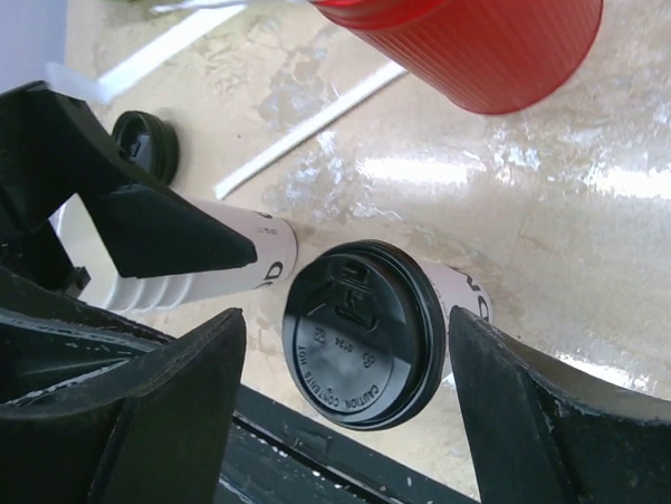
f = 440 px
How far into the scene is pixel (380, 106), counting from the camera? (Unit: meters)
0.335 m
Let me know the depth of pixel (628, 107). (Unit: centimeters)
23.4 cm
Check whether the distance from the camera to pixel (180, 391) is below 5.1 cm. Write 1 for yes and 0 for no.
0
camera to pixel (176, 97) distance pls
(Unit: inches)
20.1 in
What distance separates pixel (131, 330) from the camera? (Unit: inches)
5.9 in
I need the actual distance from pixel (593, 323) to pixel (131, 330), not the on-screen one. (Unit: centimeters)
23.5 cm
